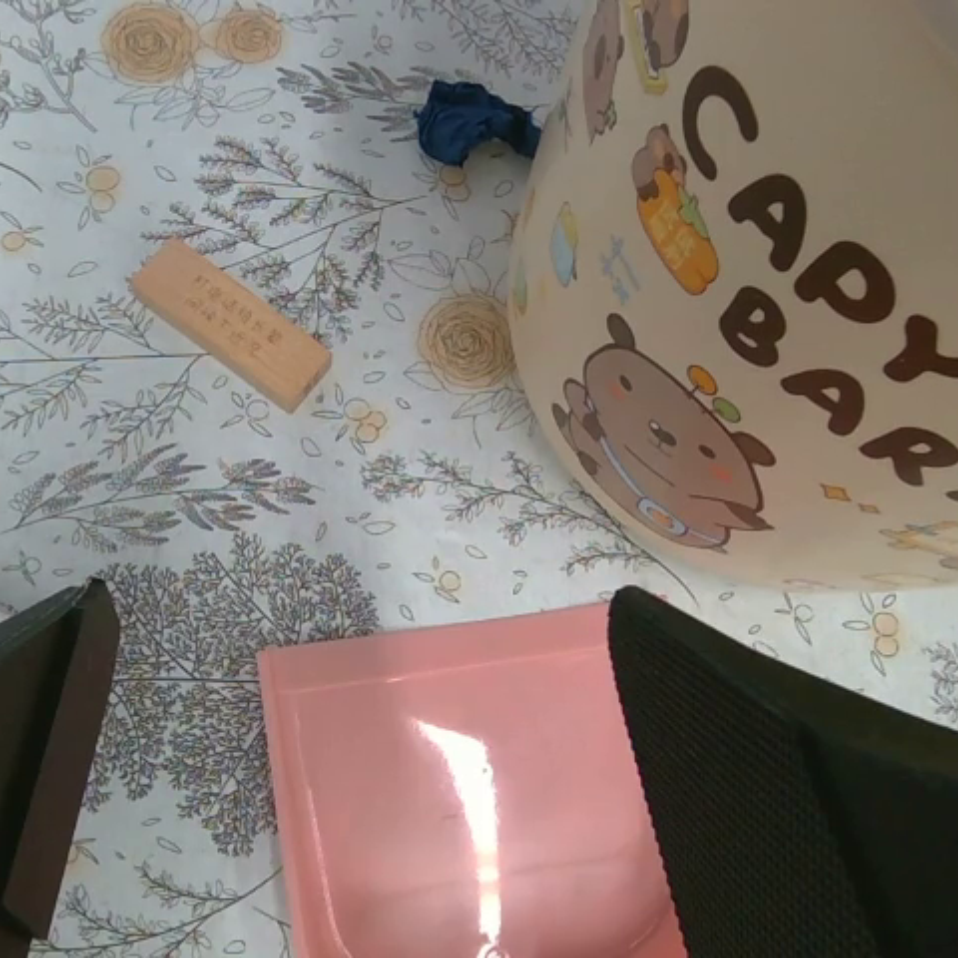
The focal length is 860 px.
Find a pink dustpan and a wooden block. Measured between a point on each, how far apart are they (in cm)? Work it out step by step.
Pink dustpan: pixel (462, 813), depth ≈ 28.9 cm
Wooden block: pixel (214, 310), depth ≈ 31.1 cm
Gap in the image plane ≈ 19.5 cm
Depth gap = 31.1 − 28.9 = 2.2 cm
Distance = √(gap in the image plane² + depth gap²) = √(19.5² + 2.2²) = 19.6 cm
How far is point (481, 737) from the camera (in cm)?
29.5
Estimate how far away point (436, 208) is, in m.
0.342
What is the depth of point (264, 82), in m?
0.350
